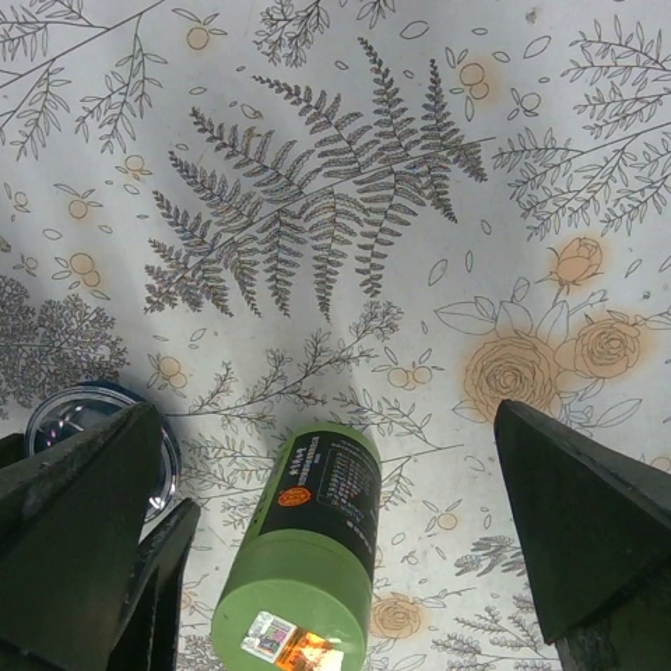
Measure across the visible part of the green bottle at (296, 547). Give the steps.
True size ≈ 4.5 cm
Opposite edges: (242, 543), (374, 555)
Apparent size = √((374 − 242)² + (555 − 543)²) = 133 px
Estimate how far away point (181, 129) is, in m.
0.24
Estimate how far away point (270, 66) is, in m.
0.23
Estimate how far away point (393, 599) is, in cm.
30.7
